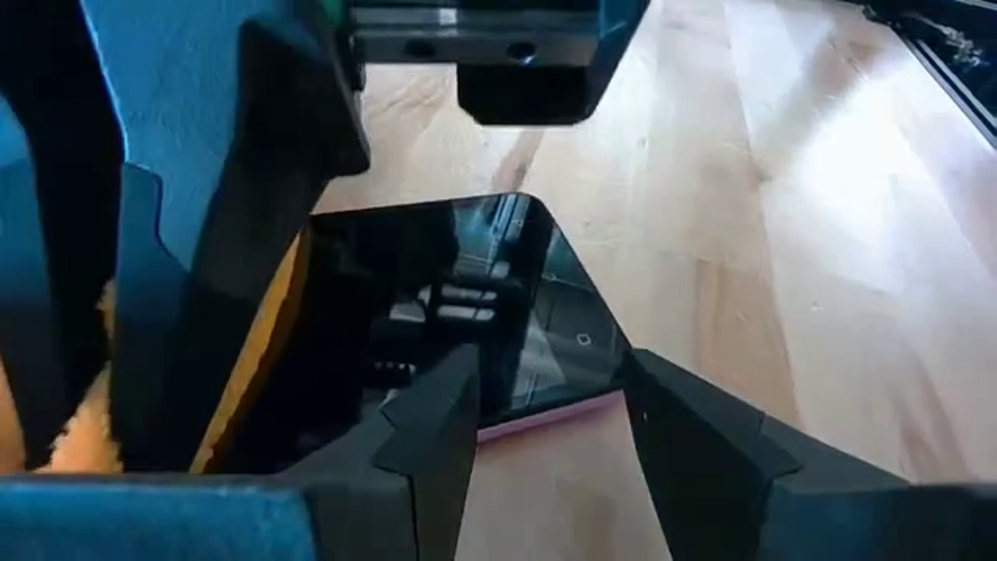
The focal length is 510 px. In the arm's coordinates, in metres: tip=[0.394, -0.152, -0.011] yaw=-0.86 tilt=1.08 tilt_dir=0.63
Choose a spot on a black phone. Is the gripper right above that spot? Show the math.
Black phone: at (466, 318)
Where the gripper would land: (548, 372)
Gap right in the picture: about -0.019 m
Gap up in the picture: about 0.012 m
Picture right, in the arm's axes = (cos(yaw), sin(yaw)) = (cos(-0.86), sin(-0.86)) = (0.652, -0.758)
Picture up, in the arm's axes = (-sin(yaw), cos(yaw)) = (0.758, 0.652)
Move = gap right * picture right + gap up * picture up = -0.019 * (0.652, -0.758) + 0.012 * (0.758, 0.652) = (-0.003, 0.022) m
Goal = tip + move = (0.394, -0.152) + (-0.003, 0.022) = (0.391, -0.130) m
Distance to move = sqrt((-0.003)^2 + 0.022^2) = 0.022 m
Lined up (within 0.02 m)? 0.022 >= 0.02, so no
